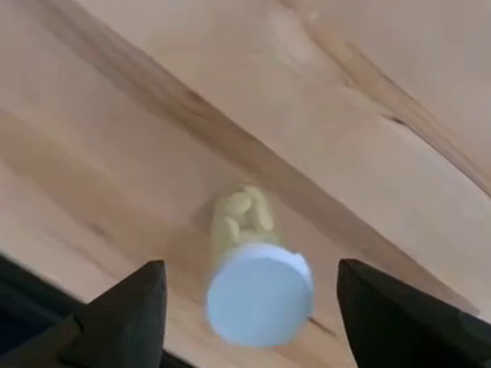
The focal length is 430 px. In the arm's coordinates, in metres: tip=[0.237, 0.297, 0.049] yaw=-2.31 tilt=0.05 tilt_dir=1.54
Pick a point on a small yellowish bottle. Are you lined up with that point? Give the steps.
Small yellowish bottle: at (252, 272)
Spot straight below the gripper: (259, 276)
Error right in the picture ≈ -0.003 m
Error up in the picture ≈ 0.006 m
Picture right, in the arm's axes = (cos(yaw), sin(yaw)) = (cos(-2.31), sin(-2.31)) = (-0.674, -0.739)
Picture up, in the arm's axes = (-sin(yaw), cos(yaw)) = (0.739, -0.674)
Move = error right × picture right + error up × picture up = -0.003 × (-0.674, -0.739) + 0.006 × (0.739, -0.674) = (0.006, -0.002) m
Goal = tip + move = (0.237, 0.297) + (0.006, -0.002) = (0.243, 0.295) m
Length of the move = √(0.006² + (-0.002)²) = 0.006 m
Lined up (within 0.02 m)? 0.006 < 0.02, so yes
